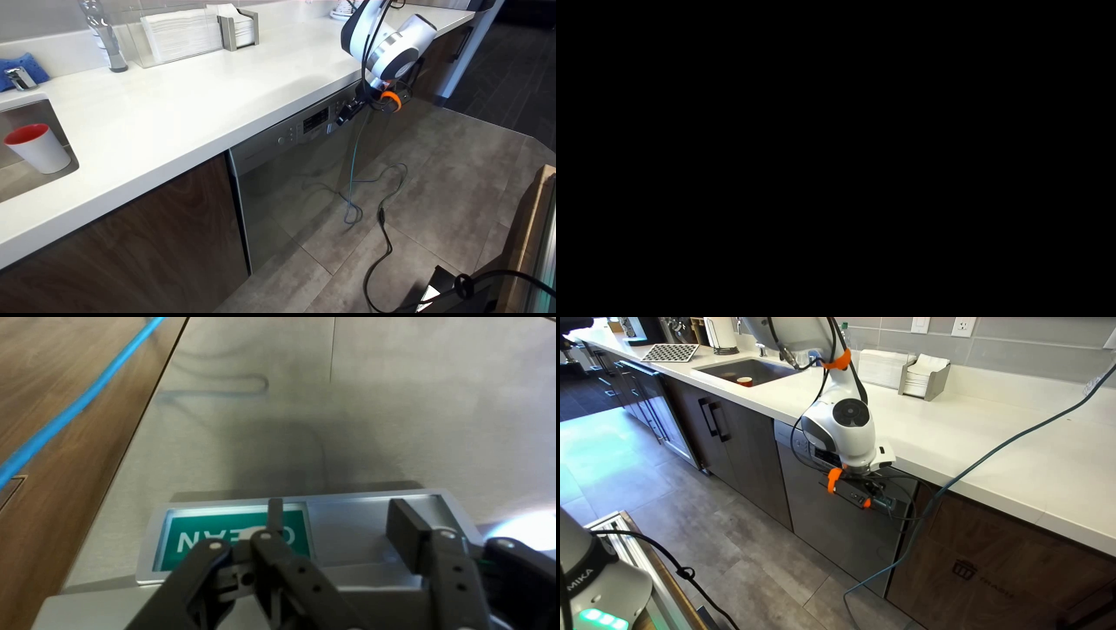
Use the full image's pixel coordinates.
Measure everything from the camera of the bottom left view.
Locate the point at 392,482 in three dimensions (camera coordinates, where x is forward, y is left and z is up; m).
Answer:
(0.215, -0.076, -0.004)

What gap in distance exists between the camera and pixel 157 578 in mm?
151

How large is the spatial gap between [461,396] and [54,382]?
43.3 cm

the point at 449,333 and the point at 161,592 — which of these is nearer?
the point at 161,592

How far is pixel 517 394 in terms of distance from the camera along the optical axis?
0.315 metres

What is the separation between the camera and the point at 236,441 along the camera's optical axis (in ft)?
0.824

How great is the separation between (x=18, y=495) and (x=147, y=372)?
20.6cm

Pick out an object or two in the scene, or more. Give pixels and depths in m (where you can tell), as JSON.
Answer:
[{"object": "blue cable", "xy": [73, 408]}, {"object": "silver sign holder", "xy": [347, 535], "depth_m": 0.174}, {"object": "green panel", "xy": [221, 521], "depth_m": 0.182}]

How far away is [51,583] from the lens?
0.175 metres

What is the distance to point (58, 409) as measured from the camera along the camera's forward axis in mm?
314

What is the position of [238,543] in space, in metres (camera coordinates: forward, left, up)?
(0.127, 0.017, -0.027)

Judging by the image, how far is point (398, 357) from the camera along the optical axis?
0.389m

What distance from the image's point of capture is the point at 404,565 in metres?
0.152

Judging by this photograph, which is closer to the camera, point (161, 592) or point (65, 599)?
point (161, 592)

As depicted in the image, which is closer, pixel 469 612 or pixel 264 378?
pixel 469 612

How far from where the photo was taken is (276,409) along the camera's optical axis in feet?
0.948

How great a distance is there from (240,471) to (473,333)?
1.458 feet

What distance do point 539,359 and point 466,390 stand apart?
15.7 centimetres
